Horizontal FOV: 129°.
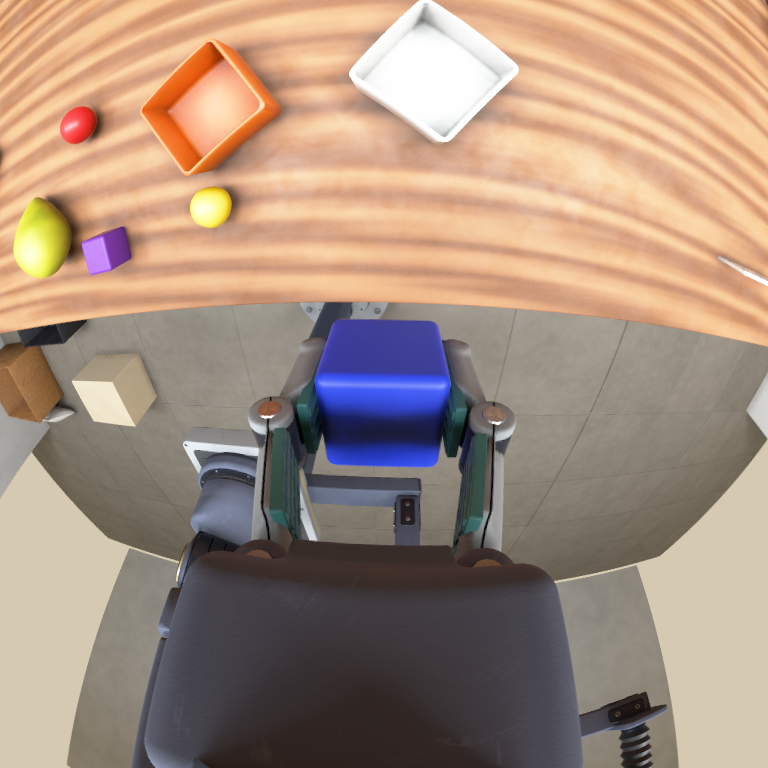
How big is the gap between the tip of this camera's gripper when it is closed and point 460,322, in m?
1.286

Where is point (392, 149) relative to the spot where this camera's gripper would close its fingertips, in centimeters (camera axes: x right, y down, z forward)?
(0.8, -21.6, 12.8)

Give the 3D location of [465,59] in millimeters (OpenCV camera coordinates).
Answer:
(73, -291, 200)

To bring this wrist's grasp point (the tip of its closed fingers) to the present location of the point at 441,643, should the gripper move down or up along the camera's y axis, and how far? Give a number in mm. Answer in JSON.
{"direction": "down", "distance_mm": 40}

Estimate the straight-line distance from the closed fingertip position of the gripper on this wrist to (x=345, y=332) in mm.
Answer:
25

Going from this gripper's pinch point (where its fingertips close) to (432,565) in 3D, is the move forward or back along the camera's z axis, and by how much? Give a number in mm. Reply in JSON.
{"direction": "back", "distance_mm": 81}

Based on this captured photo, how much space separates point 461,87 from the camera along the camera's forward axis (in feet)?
0.717

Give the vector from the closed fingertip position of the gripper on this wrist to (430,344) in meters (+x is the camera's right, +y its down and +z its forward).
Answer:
(0.017, -0.013, -0.014)

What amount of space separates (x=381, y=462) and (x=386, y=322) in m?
0.056

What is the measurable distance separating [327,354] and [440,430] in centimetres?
4.8

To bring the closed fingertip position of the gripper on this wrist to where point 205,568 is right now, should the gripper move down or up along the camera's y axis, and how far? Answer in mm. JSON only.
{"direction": "down", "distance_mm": 34}

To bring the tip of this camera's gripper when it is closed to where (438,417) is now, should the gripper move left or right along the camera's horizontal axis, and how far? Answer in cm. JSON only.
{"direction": "right", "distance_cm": 1.9}

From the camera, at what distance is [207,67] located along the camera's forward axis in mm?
192

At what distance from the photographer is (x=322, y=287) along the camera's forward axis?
354 mm

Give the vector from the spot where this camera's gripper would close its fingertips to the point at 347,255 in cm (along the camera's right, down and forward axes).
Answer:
(-3.8, -13.1, 19.5)

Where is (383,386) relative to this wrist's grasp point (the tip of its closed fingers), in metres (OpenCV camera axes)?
(0.000, 0.002, -0.029)

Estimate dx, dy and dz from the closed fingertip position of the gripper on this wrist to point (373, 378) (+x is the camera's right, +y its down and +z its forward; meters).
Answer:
(-0.003, 0.000, -0.029)

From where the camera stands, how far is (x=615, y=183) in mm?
257

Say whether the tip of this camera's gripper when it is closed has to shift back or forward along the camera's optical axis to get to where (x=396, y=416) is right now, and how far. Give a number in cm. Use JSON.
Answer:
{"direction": "back", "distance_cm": 2.2}

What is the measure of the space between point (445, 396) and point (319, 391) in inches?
1.62
